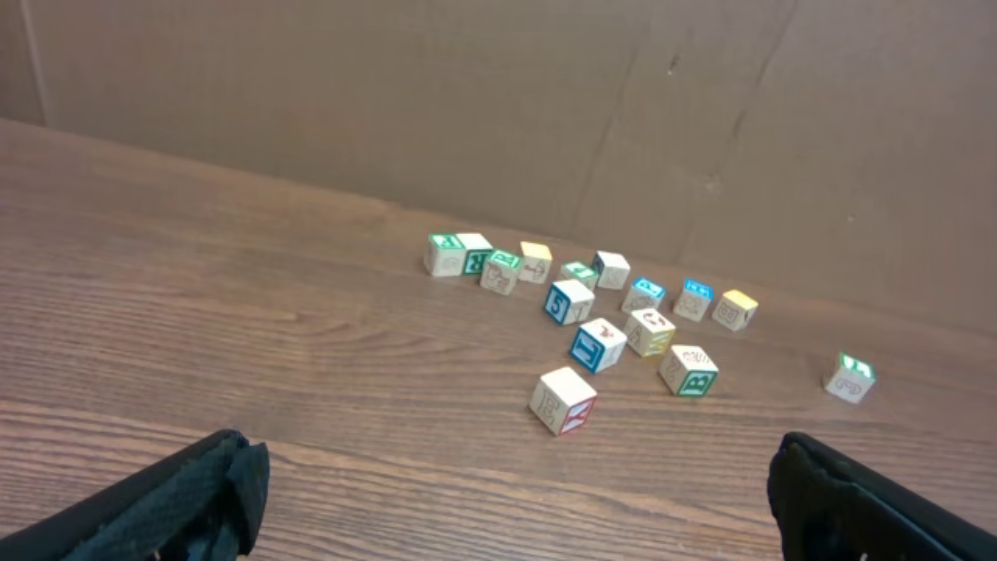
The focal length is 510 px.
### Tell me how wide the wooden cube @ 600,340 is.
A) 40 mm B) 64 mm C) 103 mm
A

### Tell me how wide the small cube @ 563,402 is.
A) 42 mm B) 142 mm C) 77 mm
A

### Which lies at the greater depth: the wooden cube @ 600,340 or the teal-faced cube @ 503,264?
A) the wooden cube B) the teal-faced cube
B

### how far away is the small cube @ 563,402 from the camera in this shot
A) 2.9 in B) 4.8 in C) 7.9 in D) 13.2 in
D

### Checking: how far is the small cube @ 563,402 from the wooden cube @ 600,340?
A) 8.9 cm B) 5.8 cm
A

